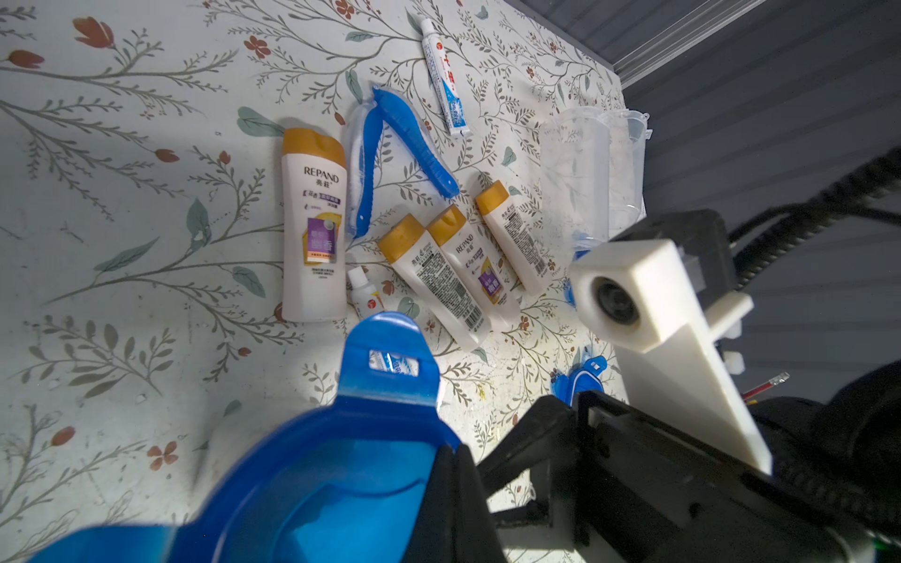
[INFO] claw tip to the bottles at (448, 276) distance: 0.174 meters.
